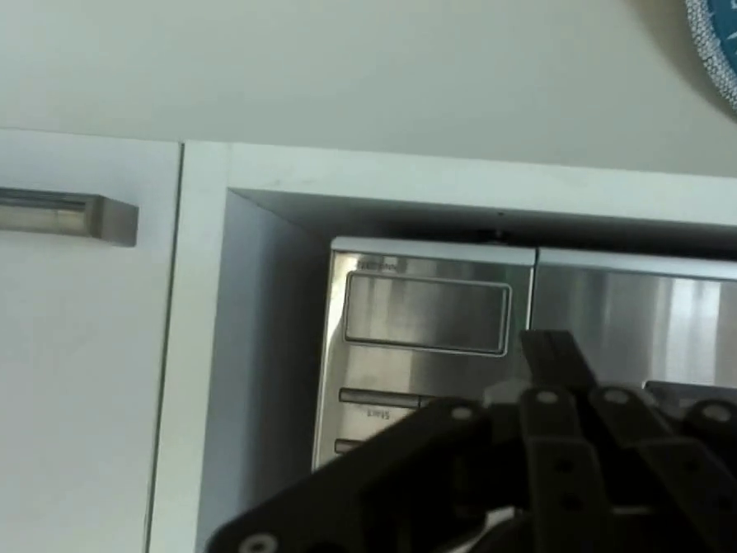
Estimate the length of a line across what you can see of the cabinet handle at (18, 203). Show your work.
True size ≈ 1.5 cm
Edge pixels: (16, 230), (20, 189)
Apparent size = √((20 - 16)² + (230 - 189)²) = 41 px
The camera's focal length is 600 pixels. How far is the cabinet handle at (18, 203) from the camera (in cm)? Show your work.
Distance from the camera = focal length × true size / apparent size = 600 × 1.5 / 41 = 22.0 cm
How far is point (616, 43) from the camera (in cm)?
60.5
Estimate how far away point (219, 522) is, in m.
0.27
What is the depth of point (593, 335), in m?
0.25
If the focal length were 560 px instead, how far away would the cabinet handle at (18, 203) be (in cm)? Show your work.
Distance from the camera = focal length × true size / apparent size = 560 × 1.5 / 41 = 20.5 cm
